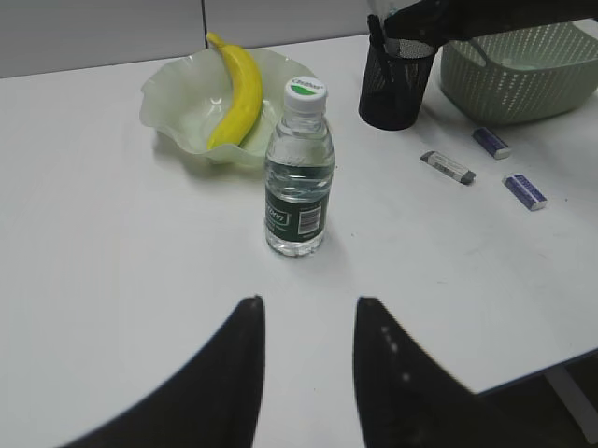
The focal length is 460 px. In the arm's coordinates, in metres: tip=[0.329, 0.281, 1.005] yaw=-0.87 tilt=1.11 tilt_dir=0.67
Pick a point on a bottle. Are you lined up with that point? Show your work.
Bottle: at (299, 173)
Spot straight below the gripper: below the image
Gap right in the image ≈ 0.005 m
Gap up in the image ≈ 0.209 m
Image right, in the arm's axes = (cos(yaw), sin(yaw)) = (cos(-0.87), sin(-0.87)) = (0.645, -0.764)
Image up, in the arm's axes = (-sin(yaw), cos(yaw)) = (0.764, 0.645)
Move = gap right × image right + gap up × image up = 0.005 × (0.645, -0.764) + 0.209 × (0.764, 0.645) = (0.163, 0.131) m
New position = tip + move = (0.329, 0.281) + (0.163, 0.131) = (0.492, 0.412) m
Length of the move = √(0.163² + 0.131²) = 0.209 m
Lined up (within 0.02 m)? 0.209 ≥ 0.02, so no
